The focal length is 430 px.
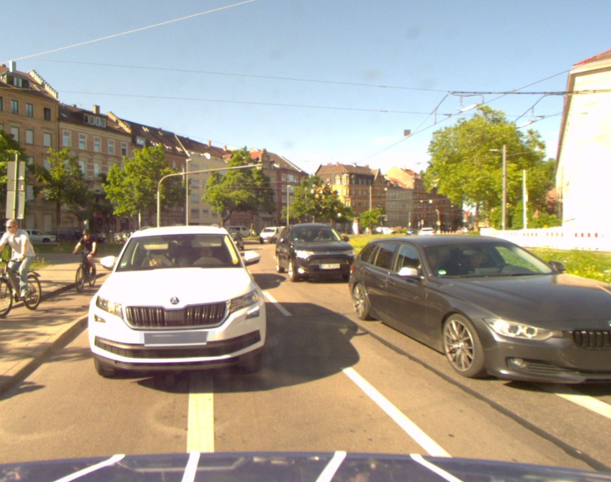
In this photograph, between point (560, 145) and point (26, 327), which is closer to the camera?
point (26, 327)

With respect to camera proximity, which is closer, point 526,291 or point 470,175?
point 526,291

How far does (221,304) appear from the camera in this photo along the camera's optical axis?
4.13 m

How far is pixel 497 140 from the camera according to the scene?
61317mm

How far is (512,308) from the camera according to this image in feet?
15.7

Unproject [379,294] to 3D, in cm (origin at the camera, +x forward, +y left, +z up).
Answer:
(670, -97, -76)

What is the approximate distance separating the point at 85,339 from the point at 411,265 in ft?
15.1

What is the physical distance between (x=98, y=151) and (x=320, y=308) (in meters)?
56.8

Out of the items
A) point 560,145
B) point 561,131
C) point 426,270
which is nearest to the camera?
point 426,270

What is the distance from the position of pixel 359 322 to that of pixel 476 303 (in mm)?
2711

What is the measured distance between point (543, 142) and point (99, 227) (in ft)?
210

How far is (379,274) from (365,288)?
1.01 ft

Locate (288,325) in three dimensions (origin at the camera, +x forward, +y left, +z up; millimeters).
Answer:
(7600, 363, -1462)

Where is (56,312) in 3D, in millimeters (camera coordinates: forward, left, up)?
(8302, 5362, -1558)

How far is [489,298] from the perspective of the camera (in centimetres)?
514

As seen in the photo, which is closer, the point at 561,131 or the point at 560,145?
the point at 561,131

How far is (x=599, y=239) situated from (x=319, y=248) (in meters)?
18.3

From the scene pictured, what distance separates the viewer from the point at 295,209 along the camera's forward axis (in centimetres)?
7721

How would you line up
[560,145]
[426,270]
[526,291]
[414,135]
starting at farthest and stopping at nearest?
[560,145] → [414,135] → [426,270] → [526,291]

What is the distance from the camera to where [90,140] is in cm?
5425

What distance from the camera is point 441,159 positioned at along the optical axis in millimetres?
63789

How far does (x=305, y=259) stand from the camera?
12776 millimetres

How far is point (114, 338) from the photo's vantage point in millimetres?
3648
